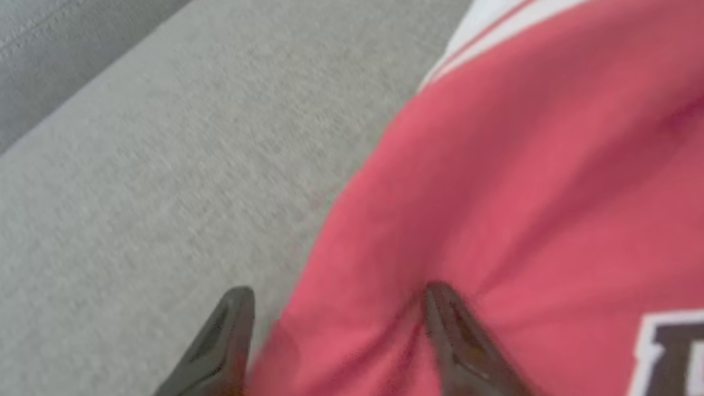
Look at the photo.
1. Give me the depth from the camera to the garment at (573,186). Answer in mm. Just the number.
91
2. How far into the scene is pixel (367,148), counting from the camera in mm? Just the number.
124
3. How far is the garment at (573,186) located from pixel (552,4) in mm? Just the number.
38
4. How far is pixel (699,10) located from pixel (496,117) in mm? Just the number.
42
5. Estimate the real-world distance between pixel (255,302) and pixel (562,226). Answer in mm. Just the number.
72
